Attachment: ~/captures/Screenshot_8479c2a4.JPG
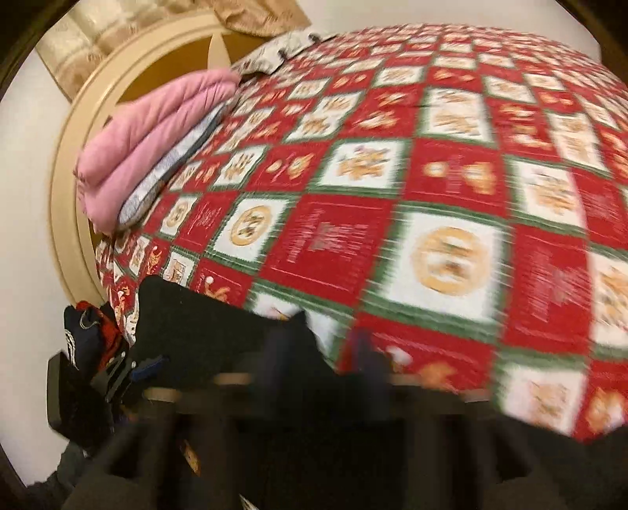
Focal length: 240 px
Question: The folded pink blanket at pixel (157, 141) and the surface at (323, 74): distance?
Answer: 415mm

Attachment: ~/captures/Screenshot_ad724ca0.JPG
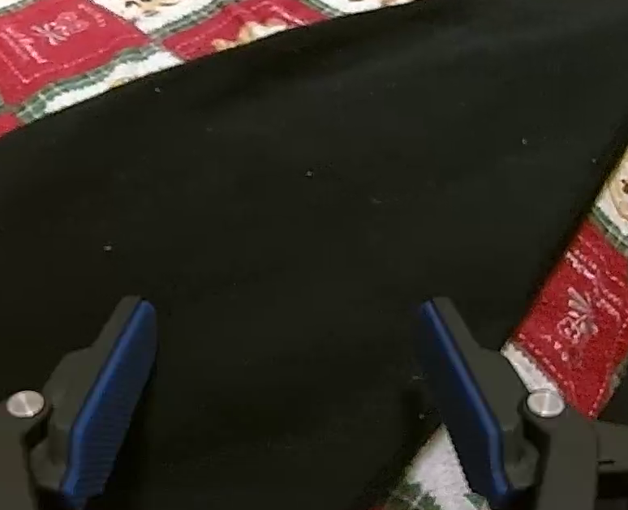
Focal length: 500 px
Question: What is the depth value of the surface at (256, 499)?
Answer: 118mm

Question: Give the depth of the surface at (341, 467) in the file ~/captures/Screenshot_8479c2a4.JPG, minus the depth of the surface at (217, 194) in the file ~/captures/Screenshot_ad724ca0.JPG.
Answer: -52mm

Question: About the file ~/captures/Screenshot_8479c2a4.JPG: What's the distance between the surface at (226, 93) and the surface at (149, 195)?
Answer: 360mm

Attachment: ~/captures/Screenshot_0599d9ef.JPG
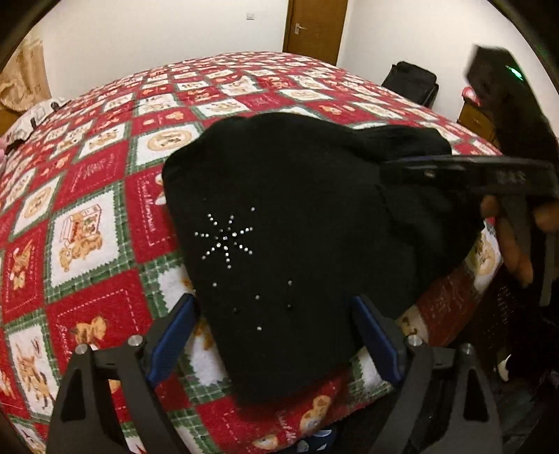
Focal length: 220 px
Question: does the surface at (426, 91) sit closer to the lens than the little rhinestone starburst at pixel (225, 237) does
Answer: no

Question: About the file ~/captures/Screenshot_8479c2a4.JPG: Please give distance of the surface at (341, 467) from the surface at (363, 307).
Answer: 104mm

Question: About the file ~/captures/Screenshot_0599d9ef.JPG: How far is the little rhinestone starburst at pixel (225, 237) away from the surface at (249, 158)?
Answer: 51mm

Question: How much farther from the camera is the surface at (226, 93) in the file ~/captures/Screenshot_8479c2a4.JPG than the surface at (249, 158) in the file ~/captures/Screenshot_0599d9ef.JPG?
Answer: 390mm

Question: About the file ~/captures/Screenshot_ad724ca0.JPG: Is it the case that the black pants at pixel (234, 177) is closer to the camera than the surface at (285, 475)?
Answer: no

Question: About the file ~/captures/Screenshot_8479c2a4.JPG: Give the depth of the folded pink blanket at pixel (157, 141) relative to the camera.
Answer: 420mm

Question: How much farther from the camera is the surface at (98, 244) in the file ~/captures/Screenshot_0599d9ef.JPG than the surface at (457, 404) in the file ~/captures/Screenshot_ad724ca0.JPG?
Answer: 27mm

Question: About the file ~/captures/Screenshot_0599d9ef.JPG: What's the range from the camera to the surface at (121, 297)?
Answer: 106mm

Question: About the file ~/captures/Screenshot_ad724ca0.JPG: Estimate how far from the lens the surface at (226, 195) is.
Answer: 157mm

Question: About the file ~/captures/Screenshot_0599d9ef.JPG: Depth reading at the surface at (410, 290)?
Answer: 117mm

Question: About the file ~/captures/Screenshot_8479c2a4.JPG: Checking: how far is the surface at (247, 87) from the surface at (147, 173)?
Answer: 495mm

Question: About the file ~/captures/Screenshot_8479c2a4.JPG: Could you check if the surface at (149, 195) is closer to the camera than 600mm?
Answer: yes

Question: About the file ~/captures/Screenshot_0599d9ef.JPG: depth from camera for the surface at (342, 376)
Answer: 106mm

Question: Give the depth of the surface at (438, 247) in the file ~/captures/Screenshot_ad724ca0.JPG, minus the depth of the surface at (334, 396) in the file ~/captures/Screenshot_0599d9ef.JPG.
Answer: 72mm

